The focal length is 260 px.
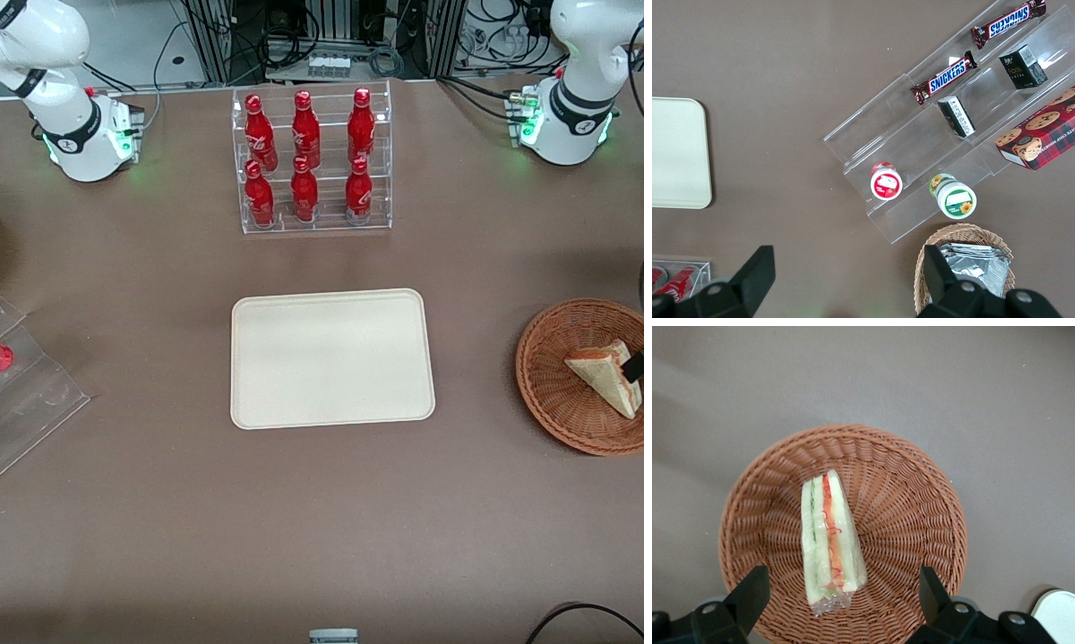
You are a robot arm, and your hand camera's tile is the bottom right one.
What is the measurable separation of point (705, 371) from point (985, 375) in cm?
36.8

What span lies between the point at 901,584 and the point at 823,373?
30.0 centimetres

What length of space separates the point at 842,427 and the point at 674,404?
23.1 centimetres

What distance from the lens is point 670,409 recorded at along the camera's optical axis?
333 mm

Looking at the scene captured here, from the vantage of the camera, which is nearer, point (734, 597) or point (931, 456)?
point (734, 597)

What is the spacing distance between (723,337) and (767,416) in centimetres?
11.3

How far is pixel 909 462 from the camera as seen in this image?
11.67 inches

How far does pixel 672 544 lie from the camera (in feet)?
1.146

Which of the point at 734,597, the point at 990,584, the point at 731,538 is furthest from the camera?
the point at 990,584

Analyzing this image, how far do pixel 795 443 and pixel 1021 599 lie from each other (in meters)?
0.383

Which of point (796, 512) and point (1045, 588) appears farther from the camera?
point (1045, 588)

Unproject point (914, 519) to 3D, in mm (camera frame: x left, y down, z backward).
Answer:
(-65, 41, -342)

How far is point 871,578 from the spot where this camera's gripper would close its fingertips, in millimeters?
198

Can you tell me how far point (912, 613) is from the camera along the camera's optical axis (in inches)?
12.86

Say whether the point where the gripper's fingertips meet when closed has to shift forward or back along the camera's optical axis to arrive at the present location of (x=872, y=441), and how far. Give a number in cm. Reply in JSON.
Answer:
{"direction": "forward", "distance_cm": 12.4}

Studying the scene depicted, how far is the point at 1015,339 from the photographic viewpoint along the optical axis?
338 mm

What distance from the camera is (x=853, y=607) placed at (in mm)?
350

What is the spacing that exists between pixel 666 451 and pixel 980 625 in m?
0.403

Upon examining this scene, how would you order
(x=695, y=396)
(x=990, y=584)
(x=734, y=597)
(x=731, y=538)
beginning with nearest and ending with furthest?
(x=734, y=597)
(x=731, y=538)
(x=695, y=396)
(x=990, y=584)

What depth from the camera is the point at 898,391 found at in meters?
0.340

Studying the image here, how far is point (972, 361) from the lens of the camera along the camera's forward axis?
0.339m

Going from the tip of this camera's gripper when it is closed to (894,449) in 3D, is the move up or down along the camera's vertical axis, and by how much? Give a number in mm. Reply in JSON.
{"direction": "up", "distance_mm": 96}

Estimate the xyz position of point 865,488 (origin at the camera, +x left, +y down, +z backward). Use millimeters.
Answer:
(0, 0, -335)

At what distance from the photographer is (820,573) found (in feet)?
0.769

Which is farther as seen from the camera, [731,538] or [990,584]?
[990,584]

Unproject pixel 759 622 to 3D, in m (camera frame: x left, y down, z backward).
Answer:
(0.129, 0.163, -0.309)

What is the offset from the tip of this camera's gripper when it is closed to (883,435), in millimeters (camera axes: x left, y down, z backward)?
(-33, -112, -124)
